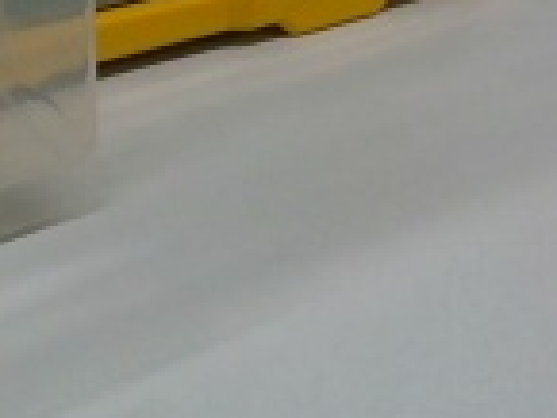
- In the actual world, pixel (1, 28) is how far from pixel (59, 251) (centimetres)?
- 6.5 centimetres
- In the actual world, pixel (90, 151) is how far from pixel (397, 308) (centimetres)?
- 9.2 centimetres
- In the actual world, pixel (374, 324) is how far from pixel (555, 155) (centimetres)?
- 11.3 centimetres
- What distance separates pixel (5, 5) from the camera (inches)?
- 7.3 inches
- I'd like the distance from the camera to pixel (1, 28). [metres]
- 0.187 metres
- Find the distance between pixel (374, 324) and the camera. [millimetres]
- 212 millimetres
